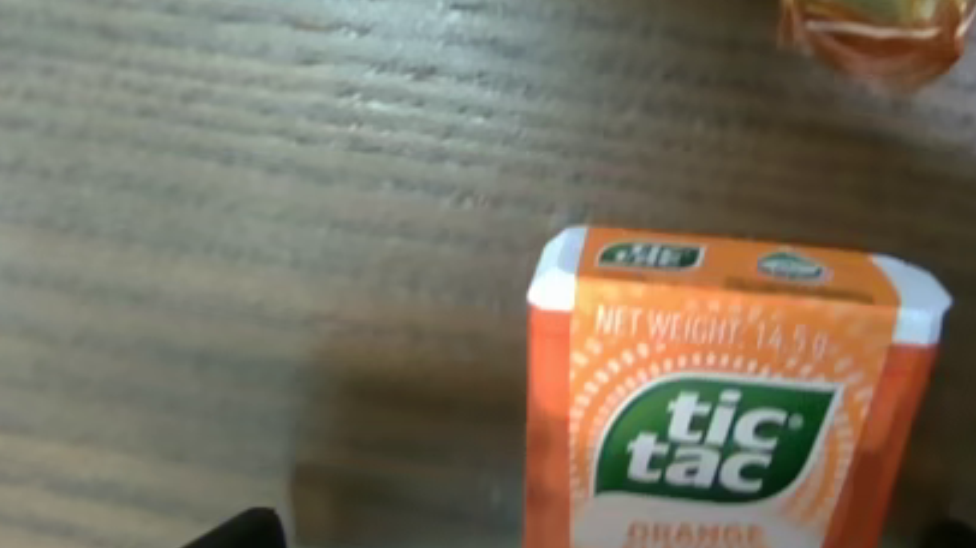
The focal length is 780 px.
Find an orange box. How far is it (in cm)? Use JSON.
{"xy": [734, 352], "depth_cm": 7.2}
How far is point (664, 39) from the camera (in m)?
0.074
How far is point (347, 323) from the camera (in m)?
0.087
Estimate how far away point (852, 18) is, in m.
0.071
